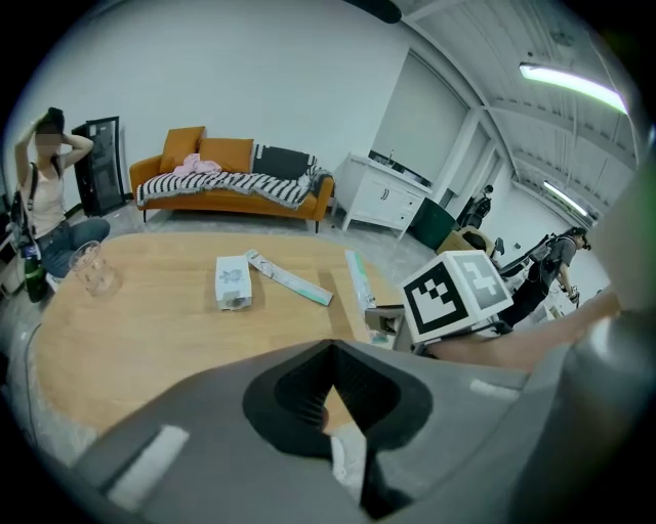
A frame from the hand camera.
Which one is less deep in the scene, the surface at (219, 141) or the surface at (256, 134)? The surface at (219, 141).
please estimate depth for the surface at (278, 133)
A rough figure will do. Around 125 cm.
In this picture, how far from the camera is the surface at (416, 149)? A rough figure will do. Around 185 cm.
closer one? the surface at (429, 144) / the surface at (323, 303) The surface at (323, 303).
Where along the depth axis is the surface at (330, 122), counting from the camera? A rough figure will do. Around 130 cm.
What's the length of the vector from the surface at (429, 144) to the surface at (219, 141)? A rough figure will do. Around 276 cm.
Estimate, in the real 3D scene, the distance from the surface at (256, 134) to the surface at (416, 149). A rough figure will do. Around 216 cm.
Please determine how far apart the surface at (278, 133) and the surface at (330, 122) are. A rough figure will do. Around 55 cm.
